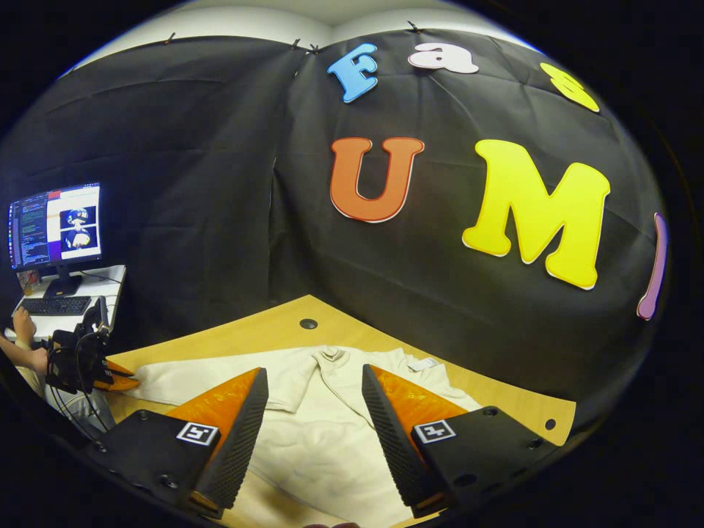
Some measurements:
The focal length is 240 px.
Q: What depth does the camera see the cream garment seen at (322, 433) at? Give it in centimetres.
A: It's about 29.9cm away.
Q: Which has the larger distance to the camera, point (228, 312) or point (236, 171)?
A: Point (228, 312) is farther.
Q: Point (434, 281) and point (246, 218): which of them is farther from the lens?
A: Point (246, 218) lies farther out.
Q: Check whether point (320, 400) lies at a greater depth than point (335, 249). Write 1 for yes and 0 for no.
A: 0
